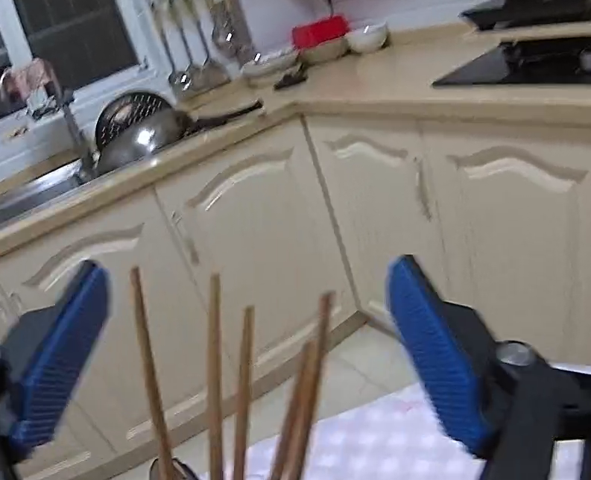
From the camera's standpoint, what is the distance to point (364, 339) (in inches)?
57.67

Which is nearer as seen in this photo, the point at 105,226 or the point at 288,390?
the point at 105,226

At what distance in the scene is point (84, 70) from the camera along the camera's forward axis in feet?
4.682

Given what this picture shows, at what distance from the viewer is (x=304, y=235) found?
1.278 meters

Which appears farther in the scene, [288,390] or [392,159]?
[288,390]

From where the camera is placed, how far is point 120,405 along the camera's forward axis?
43.74 inches

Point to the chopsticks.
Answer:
[217, 437]

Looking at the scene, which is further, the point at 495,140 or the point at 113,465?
the point at 113,465

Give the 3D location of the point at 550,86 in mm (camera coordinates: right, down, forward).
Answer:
(419, -223, 634)

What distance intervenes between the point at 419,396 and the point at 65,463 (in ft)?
3.736

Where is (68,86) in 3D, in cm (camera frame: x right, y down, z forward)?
(-79.7, -51.6, 141.3)

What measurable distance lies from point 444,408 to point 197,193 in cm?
103.1

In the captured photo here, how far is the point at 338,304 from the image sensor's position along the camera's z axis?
1.419 meters

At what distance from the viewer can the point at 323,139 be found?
1149 millimetres

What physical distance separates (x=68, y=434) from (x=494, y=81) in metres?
1.289

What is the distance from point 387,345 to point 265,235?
0.545m

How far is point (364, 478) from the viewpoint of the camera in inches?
12.18

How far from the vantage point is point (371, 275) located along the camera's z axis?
1.307 metres
